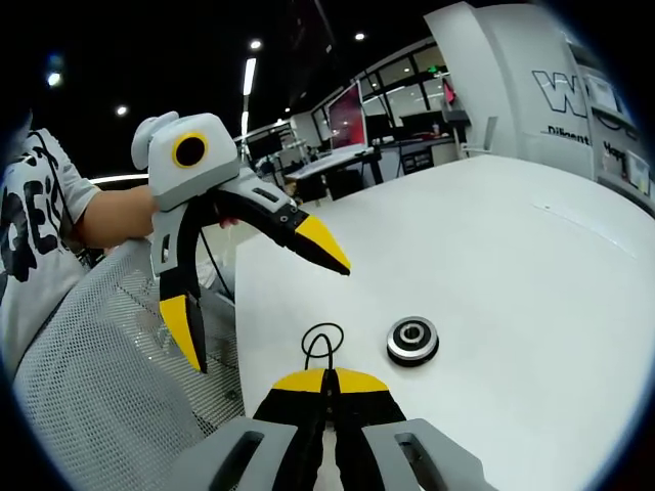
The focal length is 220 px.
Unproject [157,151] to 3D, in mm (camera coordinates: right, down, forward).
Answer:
(-120, -76, 101)

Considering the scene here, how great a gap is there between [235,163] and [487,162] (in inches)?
37.00

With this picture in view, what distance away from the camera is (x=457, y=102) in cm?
148.9

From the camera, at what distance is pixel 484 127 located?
1.37 meters

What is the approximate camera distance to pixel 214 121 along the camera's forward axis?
0.12 meters

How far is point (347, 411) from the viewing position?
0.06 metres

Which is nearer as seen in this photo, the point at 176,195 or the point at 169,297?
the point at 169,297

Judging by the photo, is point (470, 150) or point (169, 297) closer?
point (169, 297)

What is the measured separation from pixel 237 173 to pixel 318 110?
5.15 metres

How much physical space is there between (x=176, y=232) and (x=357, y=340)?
179 mm

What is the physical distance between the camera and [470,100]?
52.77 inches

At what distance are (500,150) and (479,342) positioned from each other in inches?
82.20

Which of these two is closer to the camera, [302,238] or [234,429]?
[234,429]

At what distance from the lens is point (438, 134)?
6.048 feet

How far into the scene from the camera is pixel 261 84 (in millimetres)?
2505

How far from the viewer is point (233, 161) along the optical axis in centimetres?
15.0

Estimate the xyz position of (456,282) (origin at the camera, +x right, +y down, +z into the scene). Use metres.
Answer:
(0.142, 0.024, 0.212)
